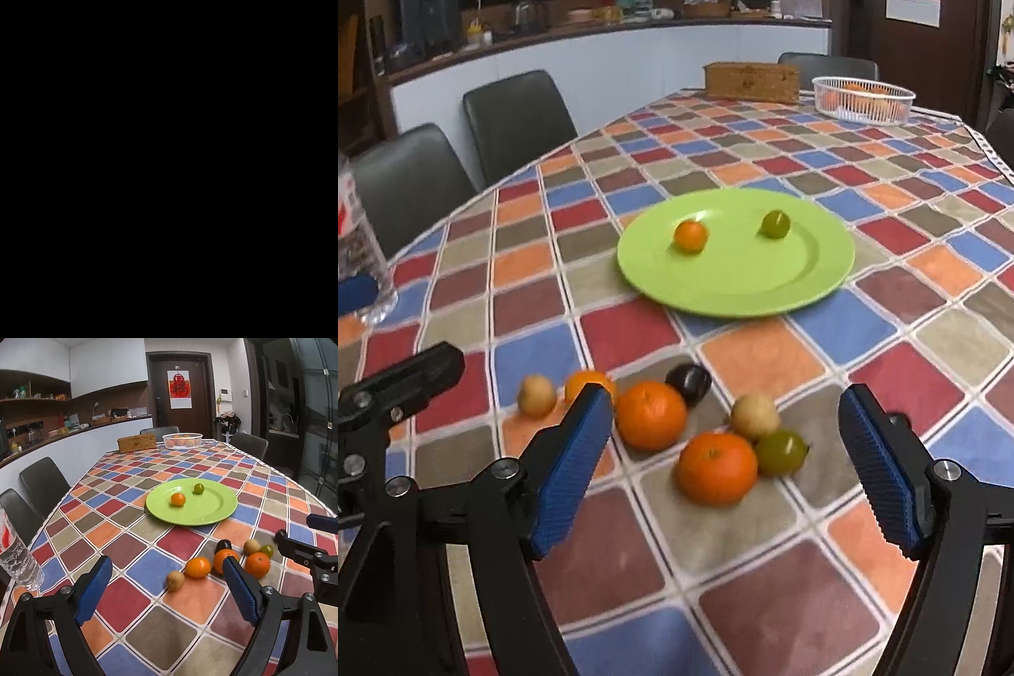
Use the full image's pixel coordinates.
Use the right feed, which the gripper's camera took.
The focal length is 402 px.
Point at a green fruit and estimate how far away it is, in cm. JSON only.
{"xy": [782, 453], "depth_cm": 19.3}
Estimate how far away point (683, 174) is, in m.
0.553
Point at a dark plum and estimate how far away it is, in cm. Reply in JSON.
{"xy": [689, 383], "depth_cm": 23.5}
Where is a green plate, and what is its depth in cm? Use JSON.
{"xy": [785, 287], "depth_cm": 32.0}
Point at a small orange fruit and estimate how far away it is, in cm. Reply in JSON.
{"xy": [689, 235], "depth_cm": 36.1}
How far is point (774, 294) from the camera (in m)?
0.311
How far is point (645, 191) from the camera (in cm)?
51.0
